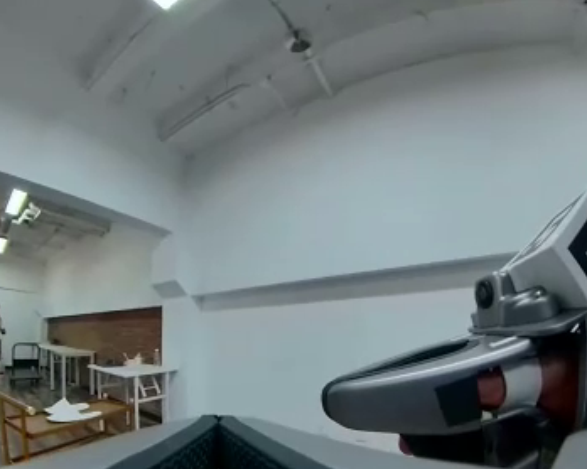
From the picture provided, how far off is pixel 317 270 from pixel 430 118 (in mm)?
1387

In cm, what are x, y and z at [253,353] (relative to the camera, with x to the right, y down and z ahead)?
(-29.5, 98.0, 194.2)

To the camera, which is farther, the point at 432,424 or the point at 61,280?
the point at 61,280

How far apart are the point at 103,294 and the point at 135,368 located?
184.8 cm

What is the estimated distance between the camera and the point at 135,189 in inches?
80.14

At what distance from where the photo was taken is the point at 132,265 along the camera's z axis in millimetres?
2842

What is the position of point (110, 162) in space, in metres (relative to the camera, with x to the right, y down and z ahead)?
(-1.506, -0.701, 1.840)

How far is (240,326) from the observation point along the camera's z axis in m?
2.063

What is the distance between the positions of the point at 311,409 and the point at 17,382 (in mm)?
5330

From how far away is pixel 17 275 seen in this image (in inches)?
137.80

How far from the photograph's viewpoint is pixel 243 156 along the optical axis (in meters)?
2.448

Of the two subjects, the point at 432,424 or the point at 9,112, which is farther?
the point at 9,112

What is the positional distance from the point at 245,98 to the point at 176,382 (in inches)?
107.78

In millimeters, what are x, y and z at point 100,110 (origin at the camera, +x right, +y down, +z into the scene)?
(-1620, -1232, 1836)

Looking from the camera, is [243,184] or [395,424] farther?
[243,184]

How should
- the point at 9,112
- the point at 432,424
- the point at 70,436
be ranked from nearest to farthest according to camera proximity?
the point at 432,424, the point at 9,112, the point at 70,436

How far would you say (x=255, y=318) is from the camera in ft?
6.683

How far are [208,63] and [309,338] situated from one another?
2426mm

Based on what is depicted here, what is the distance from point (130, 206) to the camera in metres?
1.936

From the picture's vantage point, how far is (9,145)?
3.469 ft

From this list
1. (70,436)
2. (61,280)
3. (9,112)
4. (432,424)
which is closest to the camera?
(432,424)

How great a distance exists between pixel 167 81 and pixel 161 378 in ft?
9.633

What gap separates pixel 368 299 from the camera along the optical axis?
5.804 feet
